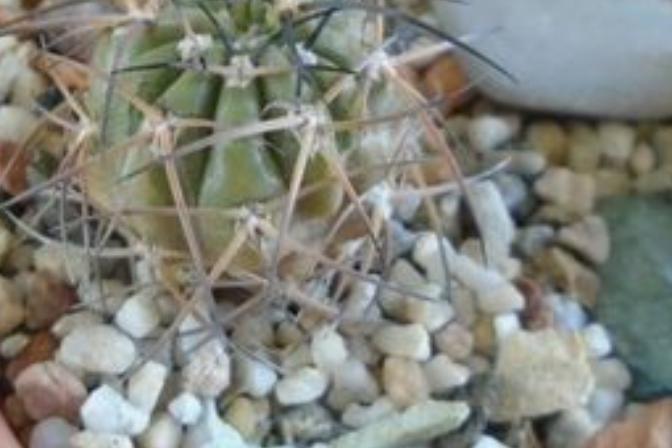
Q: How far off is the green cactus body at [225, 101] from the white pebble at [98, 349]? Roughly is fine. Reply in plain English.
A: approx 46 mm
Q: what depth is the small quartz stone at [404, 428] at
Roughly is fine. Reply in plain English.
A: Approximately 305 mm.
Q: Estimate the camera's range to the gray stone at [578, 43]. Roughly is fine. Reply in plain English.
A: I'd say 343 mm.
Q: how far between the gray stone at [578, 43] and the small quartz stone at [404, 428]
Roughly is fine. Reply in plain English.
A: They're about 68 mm apart.
